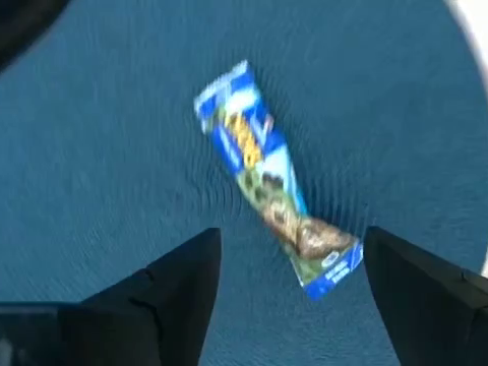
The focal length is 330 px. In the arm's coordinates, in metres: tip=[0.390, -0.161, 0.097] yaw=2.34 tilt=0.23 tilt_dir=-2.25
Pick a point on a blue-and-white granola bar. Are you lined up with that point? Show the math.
Blue-and-white granola bar: at (277, 198)
Going straight down, the gripper lands at: (287, 201)
Error right in the image ~ -0.006 m
Error up in the image ~ 0.002 m
Image right, in the arm's axes = (cos(yaw), sin(yaw)) = (cos(2.34), sin(2.34)) = (-0.696, 0.718)
Image up, in the arm's axes = (-sin(yaw), cos(yaw)) = (-0.718, -0.696)
Move = error right * image right + error up * image up = -0.006 * (-0.696, 0.718) + 0.002 * (-0.718, -0.696) = (0.003, -0.006) m
Target = tip + move = (0.390, -0.161) + (0.003, -0.006) = (0.393, -0.167) m
Length of the move = sqrt(0.003**2 + (-0.006)**2) = 0.007 m
Lined up (within 0.02 m)? 0.007 < 0.02, so yes
